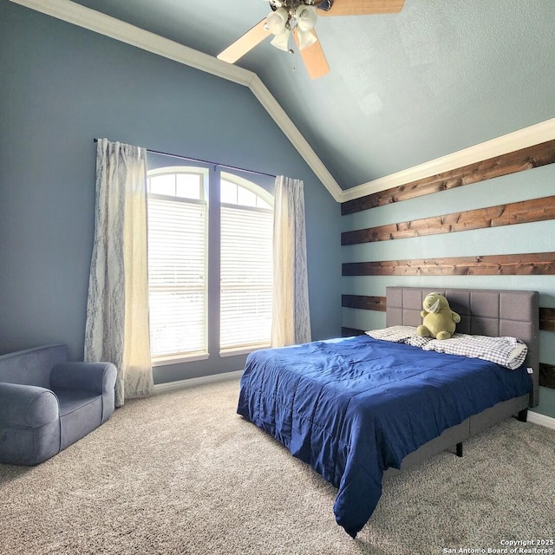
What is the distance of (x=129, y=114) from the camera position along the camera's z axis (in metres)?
3.33

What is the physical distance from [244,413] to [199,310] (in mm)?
1472

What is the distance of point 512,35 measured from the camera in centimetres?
234

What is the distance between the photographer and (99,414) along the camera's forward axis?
2.62m

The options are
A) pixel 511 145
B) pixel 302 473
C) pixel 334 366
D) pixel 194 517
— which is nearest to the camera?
pixel 194 517

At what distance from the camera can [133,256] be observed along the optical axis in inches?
128

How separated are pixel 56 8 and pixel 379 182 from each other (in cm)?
394

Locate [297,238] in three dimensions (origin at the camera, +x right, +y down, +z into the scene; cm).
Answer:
(29, -54, 434)

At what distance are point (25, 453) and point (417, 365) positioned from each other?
2.84 meters

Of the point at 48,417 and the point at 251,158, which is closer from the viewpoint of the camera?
the point at 48,417

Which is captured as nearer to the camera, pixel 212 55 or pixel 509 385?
pixel 509 385

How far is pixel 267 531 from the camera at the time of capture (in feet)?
5.10

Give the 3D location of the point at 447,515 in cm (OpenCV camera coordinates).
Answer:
(91, 127, 165)

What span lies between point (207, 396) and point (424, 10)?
4015 mm

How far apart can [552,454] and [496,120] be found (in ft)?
9.25

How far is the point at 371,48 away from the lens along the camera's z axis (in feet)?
9.54

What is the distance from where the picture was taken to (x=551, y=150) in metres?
2.70

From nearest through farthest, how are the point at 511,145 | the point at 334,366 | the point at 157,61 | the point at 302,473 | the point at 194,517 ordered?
the point at 194,517, the point at 302,473, the point at 334,366, the point at 511,145, the point at 157,61

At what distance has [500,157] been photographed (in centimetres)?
304

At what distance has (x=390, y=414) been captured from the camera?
1.72m

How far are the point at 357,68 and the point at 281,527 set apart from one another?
151 inches

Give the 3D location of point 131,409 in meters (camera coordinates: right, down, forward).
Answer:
(-1.42, 1.29, 3.01)

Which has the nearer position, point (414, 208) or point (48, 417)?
point (48, 417)
